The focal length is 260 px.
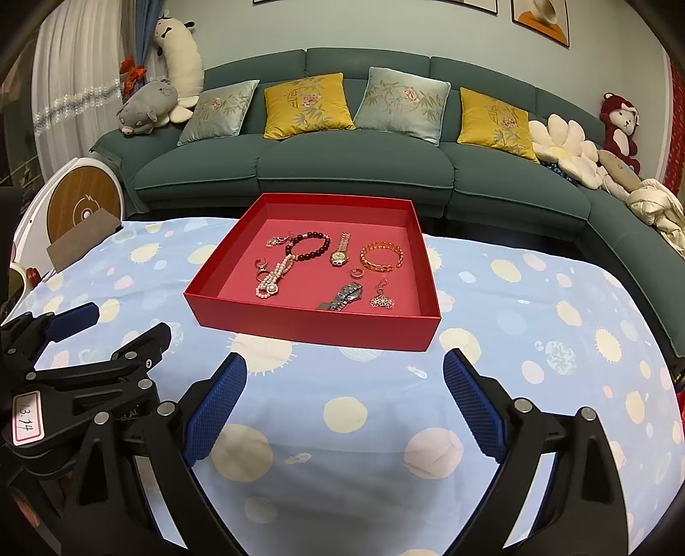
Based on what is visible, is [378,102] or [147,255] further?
[378,102]

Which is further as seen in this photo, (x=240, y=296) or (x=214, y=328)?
(x=240, y=296)

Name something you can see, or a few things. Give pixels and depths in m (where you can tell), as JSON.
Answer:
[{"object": "red box", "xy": [317, 332], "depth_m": 0.231}, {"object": "gold bangle", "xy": [381, 259]}, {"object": "silver watch", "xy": [345, 296], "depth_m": 0.285}, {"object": "dark bead bracelet", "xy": [309, 248]}, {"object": "flower earring", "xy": [382, 300], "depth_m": 0.285}, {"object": "cloth", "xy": [535, 308], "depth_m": 0.275}]

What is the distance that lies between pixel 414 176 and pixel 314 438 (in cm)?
82.4

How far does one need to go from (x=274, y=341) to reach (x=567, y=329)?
0.357m

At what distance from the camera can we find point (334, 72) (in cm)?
112.3

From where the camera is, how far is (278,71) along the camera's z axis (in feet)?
3.738

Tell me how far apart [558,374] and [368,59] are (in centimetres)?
156.5

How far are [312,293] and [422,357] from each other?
140mm

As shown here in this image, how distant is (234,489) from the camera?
135mm

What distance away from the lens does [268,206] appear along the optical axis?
1.347ft

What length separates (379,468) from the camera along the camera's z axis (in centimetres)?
15.5

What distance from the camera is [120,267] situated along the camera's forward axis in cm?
33.0

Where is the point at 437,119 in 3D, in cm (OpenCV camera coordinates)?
(43.3, -72.4, 99.9)

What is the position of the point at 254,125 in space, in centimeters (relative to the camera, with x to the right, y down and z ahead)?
(-46.3, -80.1, 116.8)

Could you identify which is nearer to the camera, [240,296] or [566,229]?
[240,296]

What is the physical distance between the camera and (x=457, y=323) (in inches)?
10.33

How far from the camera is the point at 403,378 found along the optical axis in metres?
0.216
